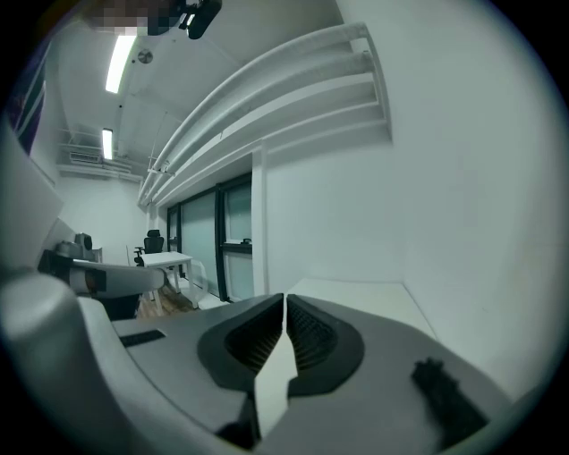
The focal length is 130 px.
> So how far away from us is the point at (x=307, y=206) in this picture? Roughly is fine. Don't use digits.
eighty-seven centimetres
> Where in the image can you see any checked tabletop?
not in frame
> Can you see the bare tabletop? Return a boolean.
true
